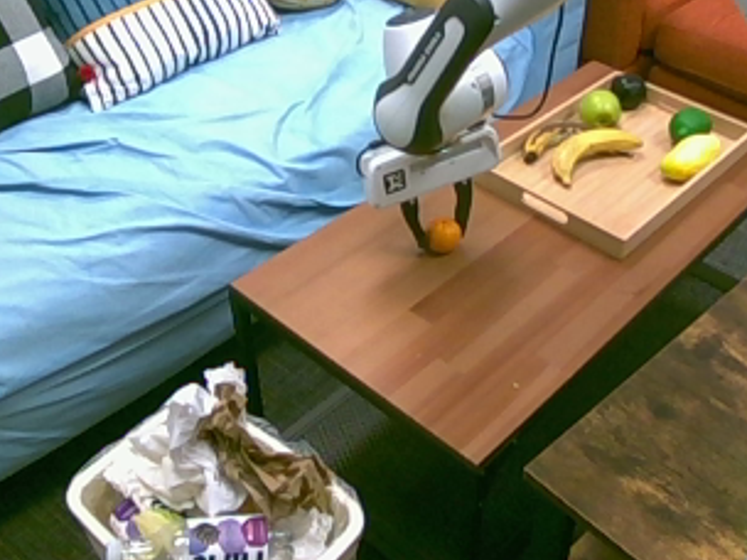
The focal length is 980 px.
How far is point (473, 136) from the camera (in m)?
1.322
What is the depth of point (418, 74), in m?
1.091
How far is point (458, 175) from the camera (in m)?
1.351
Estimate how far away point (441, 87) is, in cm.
107.8
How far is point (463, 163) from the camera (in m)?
1.346
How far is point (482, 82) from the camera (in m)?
1.172
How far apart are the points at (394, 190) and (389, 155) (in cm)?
5.1
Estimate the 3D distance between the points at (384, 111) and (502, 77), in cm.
15.7
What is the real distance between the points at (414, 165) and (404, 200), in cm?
5.1
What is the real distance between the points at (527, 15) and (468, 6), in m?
0.063
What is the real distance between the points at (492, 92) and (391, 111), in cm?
13.3
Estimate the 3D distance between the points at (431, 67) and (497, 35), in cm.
8.9
